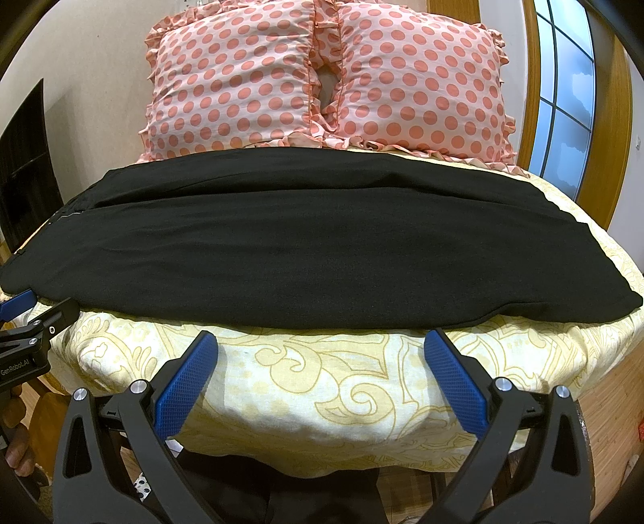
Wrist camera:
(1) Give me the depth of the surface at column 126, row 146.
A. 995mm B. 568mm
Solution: B
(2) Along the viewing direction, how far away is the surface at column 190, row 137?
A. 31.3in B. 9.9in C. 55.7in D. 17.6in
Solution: D
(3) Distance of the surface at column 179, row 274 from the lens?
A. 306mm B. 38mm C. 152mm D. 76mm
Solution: C
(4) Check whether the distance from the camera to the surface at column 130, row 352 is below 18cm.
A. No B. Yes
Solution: B
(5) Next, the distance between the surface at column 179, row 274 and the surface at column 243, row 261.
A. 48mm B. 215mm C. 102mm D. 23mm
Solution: A
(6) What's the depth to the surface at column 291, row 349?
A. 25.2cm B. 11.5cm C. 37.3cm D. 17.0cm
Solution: B
